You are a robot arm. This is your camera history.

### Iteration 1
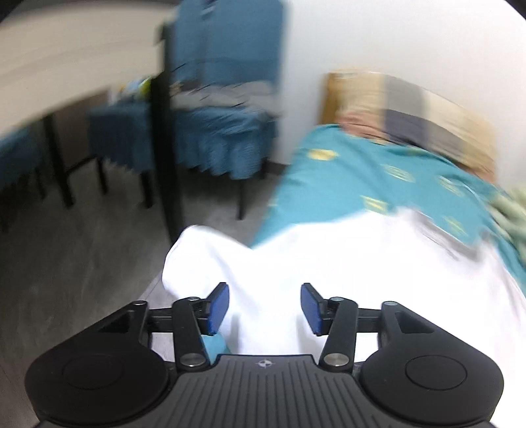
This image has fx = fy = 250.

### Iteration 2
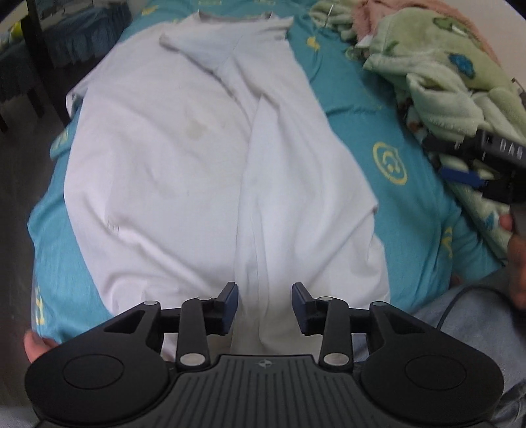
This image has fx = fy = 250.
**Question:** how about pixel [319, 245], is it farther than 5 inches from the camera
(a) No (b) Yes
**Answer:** b

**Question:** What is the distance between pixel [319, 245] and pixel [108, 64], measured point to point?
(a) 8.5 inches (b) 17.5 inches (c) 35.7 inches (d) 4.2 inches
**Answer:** b

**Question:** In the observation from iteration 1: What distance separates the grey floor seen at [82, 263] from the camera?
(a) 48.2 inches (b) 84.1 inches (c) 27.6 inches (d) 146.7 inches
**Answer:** c

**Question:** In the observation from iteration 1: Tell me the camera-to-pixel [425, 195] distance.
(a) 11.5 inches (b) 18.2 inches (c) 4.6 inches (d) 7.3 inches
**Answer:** b

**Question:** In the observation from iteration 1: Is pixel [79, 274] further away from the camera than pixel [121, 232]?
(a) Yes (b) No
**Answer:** b

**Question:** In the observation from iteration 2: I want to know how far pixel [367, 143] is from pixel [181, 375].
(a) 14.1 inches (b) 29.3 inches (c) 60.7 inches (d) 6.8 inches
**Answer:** a

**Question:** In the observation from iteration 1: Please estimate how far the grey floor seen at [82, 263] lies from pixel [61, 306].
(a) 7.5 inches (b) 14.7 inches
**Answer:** a

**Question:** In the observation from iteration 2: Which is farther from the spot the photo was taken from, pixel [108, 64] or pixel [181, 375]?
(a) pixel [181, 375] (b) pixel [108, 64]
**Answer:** b

